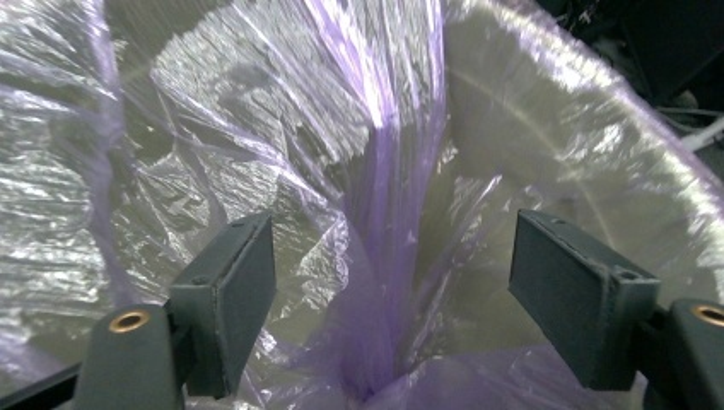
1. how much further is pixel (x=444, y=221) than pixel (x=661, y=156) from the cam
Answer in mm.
I'd say 71 mm.
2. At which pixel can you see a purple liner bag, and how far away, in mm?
(x=376, y=212), 151 mm
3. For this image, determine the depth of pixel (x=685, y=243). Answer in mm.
It's roughly 110 mm from the lens.
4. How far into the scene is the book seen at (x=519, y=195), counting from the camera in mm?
I can't answer that: there isn't a book in the photo.
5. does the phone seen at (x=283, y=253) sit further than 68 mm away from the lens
This photo doesn't show any phone.
